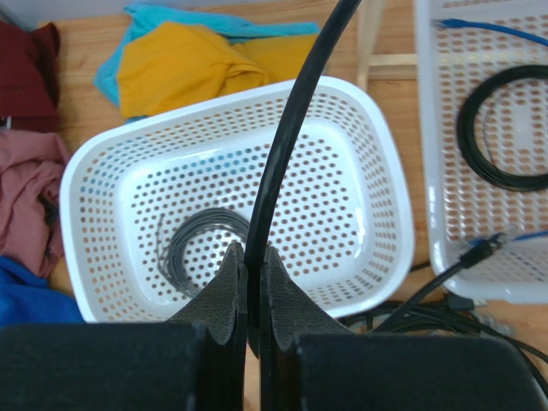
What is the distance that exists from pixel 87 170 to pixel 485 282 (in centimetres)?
42.4

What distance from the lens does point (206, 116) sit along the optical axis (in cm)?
40.1

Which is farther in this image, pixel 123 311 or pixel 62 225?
pixel 123 311

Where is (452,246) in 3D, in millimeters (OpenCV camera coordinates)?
(203, 47, 429)

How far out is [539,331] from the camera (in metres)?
0.41

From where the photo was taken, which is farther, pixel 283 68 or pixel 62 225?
pixel 283 68

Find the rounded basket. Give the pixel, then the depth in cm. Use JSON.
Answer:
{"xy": [367, 154], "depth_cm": 41.2}

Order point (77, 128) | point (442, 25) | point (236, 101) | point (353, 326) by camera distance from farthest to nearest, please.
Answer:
point (77, 128), point (442, 25), point (353, 326), point (236, 101)

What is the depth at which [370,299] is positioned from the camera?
35.8 centimetres

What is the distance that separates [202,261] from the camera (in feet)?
1.50

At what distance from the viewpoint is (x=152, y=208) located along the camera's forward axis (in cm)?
46.9

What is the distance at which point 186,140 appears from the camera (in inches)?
17.46

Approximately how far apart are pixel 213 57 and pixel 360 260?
30.2 cm

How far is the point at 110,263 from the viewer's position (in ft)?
1.44

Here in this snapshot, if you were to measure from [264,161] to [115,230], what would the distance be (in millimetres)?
207

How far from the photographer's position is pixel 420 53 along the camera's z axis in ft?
1.16

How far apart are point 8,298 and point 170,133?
28.9 centimetres

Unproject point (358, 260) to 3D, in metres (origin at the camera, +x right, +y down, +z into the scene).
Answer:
(0.099, 0.064, 0.439)
